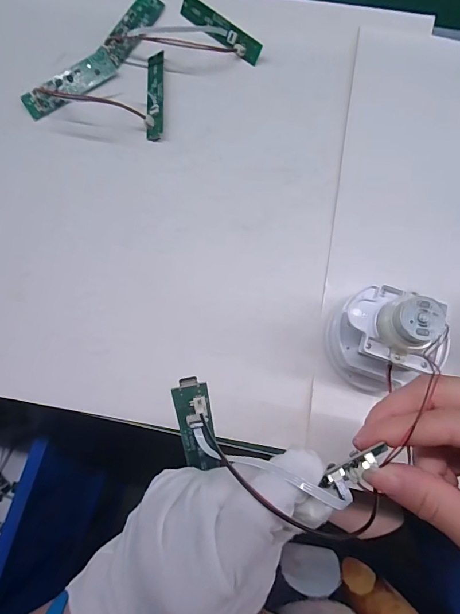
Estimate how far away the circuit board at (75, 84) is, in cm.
32.4
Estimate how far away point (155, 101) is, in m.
0.323
